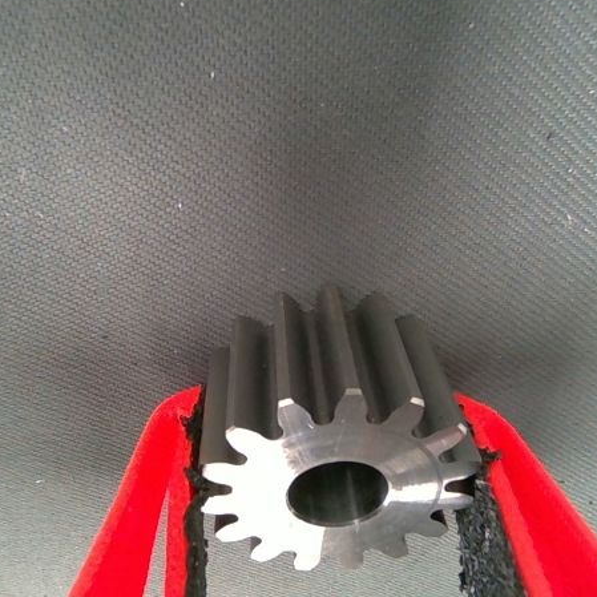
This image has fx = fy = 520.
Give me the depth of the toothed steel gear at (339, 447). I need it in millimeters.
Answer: 70mm
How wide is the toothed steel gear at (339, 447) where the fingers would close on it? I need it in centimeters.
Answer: 3.7cm
